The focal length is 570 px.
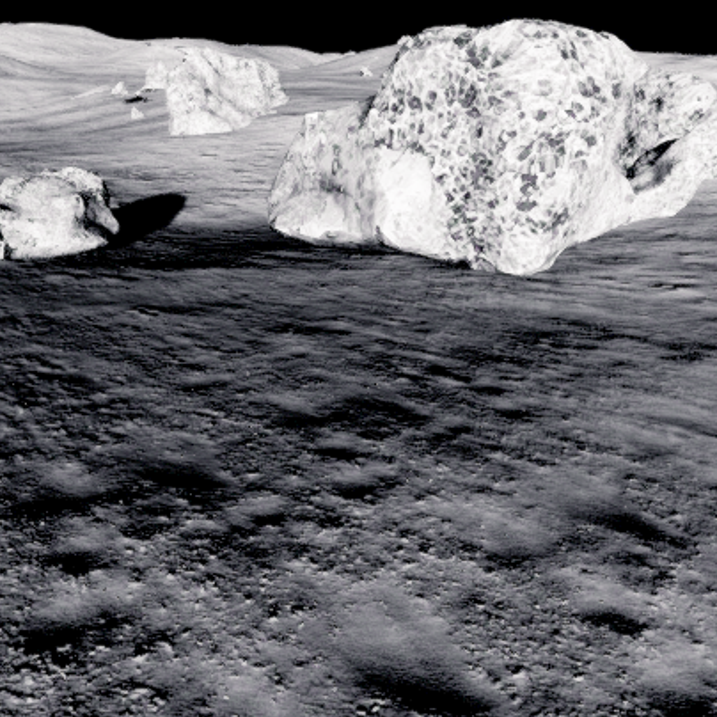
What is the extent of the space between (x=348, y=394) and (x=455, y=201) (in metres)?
11.6

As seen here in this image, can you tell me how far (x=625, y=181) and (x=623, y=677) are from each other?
23266 millimetres

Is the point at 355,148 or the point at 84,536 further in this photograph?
the point at 355,148

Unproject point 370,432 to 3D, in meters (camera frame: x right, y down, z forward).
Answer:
(0.16, 1.24, 9.35)

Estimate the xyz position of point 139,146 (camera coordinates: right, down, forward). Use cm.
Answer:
(-2137, -2024, 5541)

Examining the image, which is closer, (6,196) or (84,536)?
(84,536)

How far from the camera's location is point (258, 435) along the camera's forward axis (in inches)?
347

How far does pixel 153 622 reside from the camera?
510 cm

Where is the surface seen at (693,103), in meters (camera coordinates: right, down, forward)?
(17.19, -13.00, 34.11)

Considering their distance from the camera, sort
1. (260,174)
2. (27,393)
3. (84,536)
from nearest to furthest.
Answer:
(84,536)
(27,393)
(260,174)

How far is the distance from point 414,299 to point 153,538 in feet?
41.1

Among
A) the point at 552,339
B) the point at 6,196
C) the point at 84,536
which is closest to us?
the point at 84,536

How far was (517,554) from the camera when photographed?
6.90 meters

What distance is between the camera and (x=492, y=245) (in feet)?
67.0

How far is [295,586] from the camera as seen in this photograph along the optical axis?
5.84 meters

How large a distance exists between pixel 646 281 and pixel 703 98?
19.1 m

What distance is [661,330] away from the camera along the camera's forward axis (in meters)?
16.0

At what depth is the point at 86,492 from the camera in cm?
683

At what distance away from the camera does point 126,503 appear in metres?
6.74

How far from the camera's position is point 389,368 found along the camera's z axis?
1214cm

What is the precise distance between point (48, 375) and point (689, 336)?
15.1 metres

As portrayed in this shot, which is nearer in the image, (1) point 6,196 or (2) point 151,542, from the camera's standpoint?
(2) point 151,542

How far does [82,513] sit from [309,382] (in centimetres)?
534
